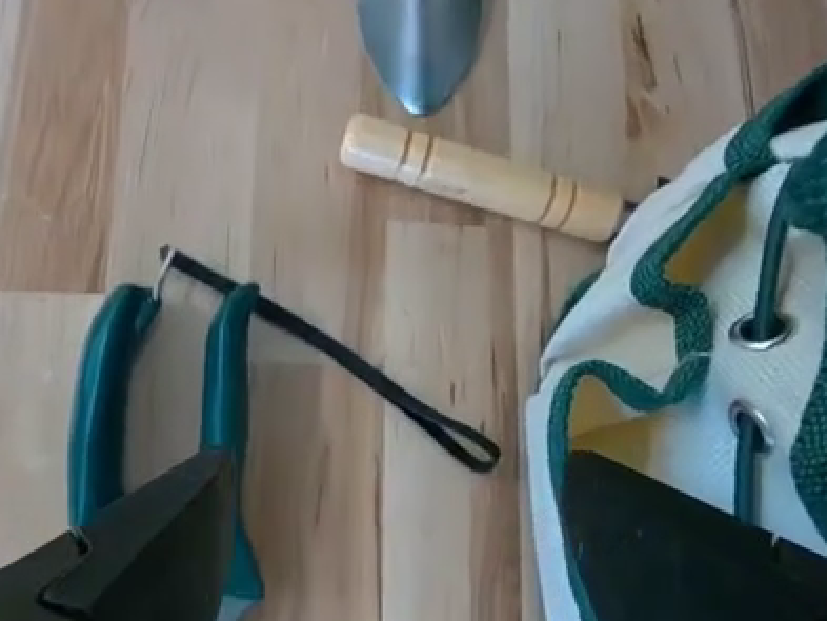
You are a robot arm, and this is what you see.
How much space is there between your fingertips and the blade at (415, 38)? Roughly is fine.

About 0.19 m straight-line.

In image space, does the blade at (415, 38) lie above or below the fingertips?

The blade at (415, 38) appears above the fingertips in the picture.

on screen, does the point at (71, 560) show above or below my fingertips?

In the photo, the point at (71, 560) is below the fingertips.

